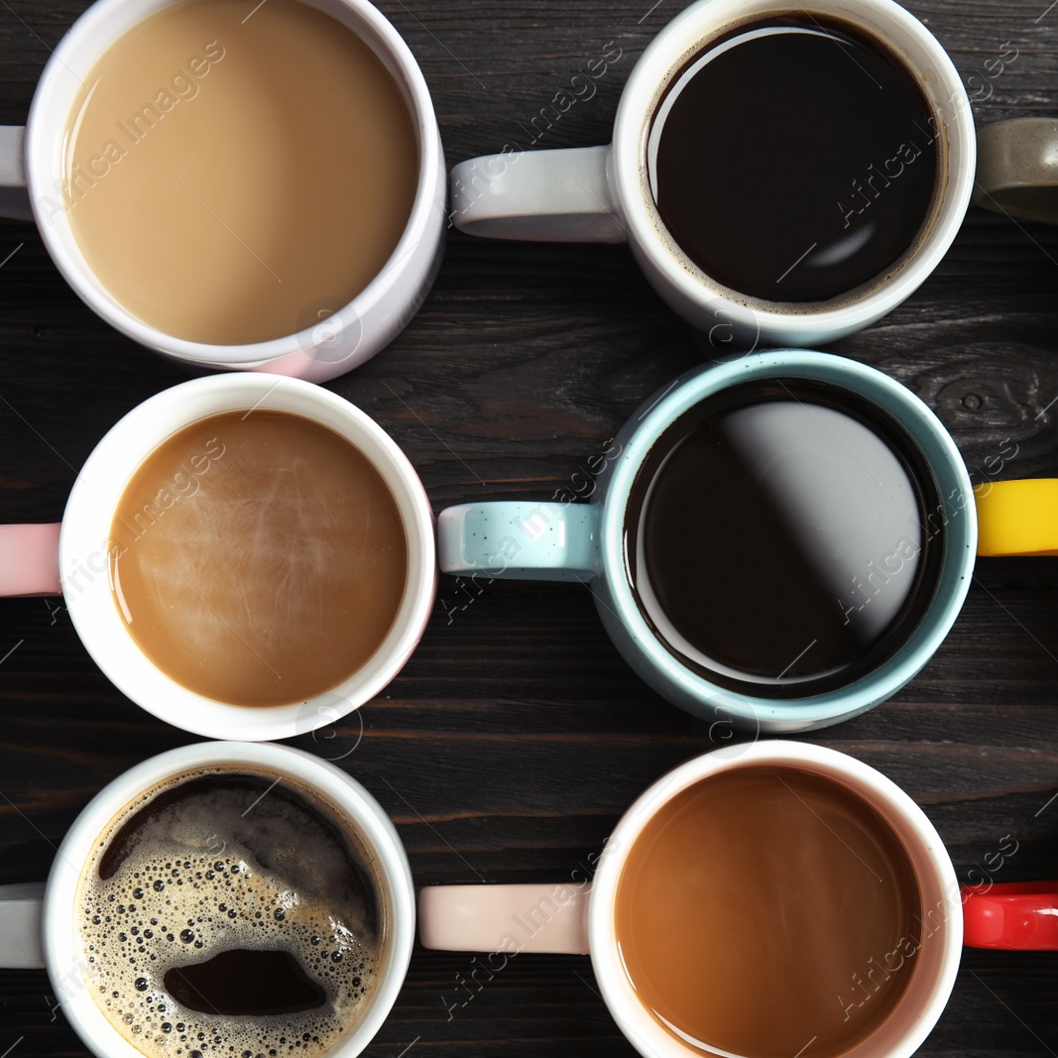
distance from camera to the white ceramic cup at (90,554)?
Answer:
Approximately 297 millimeters.
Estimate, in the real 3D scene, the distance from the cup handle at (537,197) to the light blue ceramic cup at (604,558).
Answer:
Approximately 80 millimeters.
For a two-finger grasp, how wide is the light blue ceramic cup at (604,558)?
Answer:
Approximately 79 millimeters.
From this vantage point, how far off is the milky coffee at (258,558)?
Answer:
Approximately 316 millimeters.
